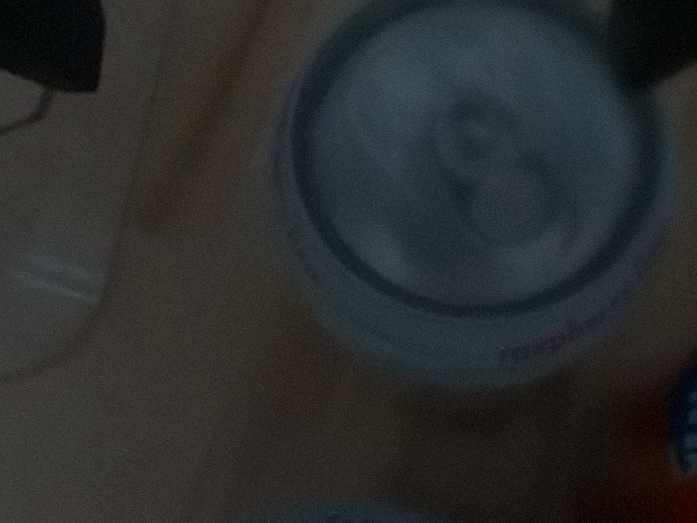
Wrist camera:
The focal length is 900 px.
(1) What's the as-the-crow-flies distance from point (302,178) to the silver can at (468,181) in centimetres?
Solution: 2.3 cm.
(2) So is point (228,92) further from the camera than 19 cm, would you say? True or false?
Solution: True.
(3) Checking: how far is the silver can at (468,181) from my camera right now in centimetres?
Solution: 12.4 cm.
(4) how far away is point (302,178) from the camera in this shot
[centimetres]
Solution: 12.8 cm.
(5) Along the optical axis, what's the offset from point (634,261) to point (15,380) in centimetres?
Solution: 13.0 cm.
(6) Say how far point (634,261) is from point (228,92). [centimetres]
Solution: 17.0 cm.
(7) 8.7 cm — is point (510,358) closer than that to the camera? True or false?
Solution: False.
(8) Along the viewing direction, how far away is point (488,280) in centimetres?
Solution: 12.1 cm.
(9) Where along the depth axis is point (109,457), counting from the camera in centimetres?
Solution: 24.3 cm.
